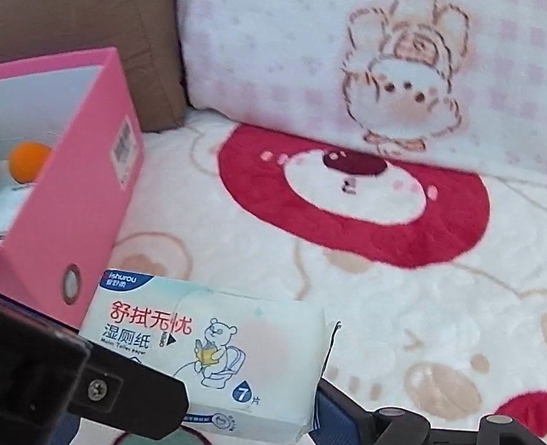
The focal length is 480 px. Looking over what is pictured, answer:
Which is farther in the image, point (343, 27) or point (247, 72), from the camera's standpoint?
point (247, 72)

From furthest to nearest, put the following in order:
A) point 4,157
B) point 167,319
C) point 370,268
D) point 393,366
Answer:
1. point 4,157
2. point 370,268
3. point 393,366
4. point 167,319

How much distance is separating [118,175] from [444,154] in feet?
0.870

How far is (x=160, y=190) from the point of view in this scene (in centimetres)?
39.2

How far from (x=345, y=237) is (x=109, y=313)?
0.754 ft

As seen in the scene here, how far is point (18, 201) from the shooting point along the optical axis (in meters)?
0.363

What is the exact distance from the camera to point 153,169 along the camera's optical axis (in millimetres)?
412

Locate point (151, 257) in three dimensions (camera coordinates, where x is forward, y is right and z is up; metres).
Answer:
(0.340, -0.087, -0.025)

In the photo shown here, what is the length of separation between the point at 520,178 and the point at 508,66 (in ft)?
0.316

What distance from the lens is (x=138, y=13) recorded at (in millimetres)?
386

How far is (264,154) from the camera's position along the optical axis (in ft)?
1.363

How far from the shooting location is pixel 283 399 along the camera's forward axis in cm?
12.8

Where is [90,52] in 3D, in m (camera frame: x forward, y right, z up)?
(0.350, -0.137, 0.137)

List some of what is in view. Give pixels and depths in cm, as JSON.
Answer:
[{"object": "pink box", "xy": [95, 192], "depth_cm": 31.8}]

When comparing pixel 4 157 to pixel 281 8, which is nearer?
pixel 281 8

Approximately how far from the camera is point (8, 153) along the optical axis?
428mm

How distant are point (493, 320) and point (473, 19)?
218 millimetres

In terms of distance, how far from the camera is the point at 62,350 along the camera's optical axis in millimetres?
67
